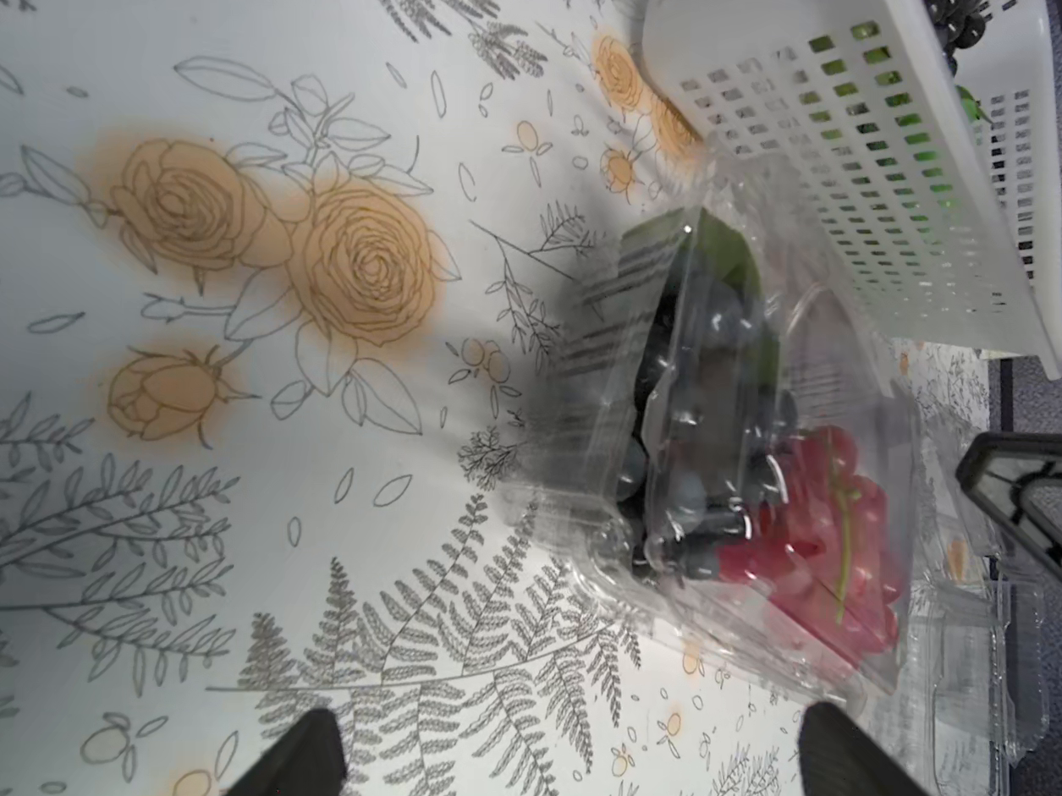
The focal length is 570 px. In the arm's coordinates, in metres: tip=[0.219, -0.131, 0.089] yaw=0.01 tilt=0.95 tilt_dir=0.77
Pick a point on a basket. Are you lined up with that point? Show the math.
Basket: pixel (795, 55)
Spot straight below the gripper: (359, 643)
Error right in the picture: about 0.112 m
Error up in the picture: about 0.174 m
Picture right, in the arm's axes = (cos(yaw), sin(yaw)) = (cos(0.01), sin(0.01)) = (1.000, 0.010)
Picture up, in the arm's axes = (-sin(yaw), cos(yaw)) = (-0.010, 1.000)
Move = error right * picture right + error up * picture up = 0.112 * (1.000, 0.010) + 0.174 * (-0.010, 1.000) = (0.110, 0.175) m
Target = tip + move = (0.219, -0.131) + (0.110, 0.175) = (0.329, 0.044) m
Length of the move = sqrt(0.110^2 + 0.175^2) = 0.207 m
Lined up (within 0.02 m)? 0.207 >= 0.02, so no
